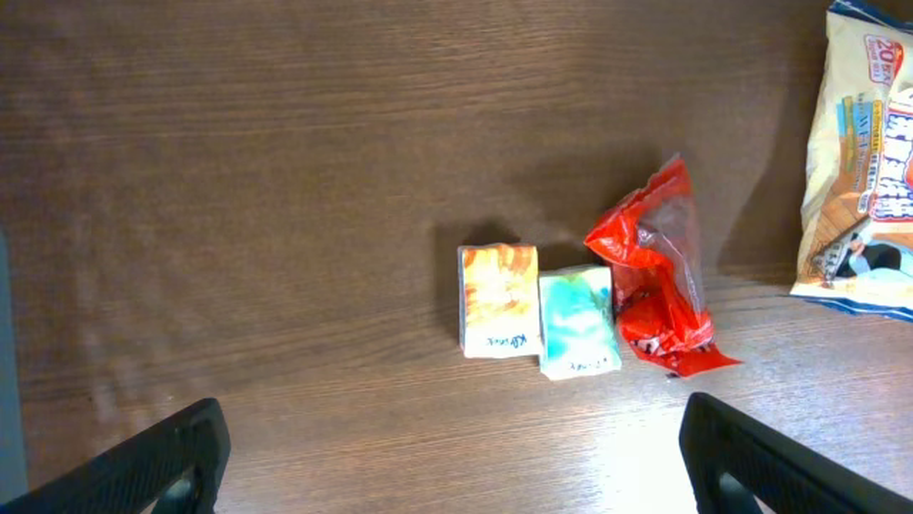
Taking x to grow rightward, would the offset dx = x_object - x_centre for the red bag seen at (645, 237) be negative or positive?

positive

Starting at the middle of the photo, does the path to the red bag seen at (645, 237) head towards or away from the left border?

away from

